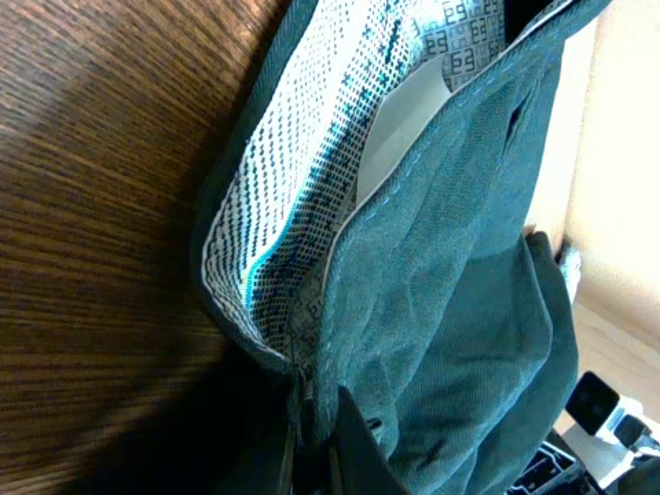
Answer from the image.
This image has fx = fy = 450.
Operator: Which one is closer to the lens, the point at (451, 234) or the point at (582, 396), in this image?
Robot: The point at (451, 234)
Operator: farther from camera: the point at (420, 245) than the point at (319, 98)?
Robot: Yes
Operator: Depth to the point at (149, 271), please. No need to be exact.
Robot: 87 mm
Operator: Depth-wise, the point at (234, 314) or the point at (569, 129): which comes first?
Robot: The point at (234, 314)
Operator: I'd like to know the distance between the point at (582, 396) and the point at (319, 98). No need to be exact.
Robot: 390 mm
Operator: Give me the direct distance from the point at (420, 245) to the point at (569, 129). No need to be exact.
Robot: 262 mm
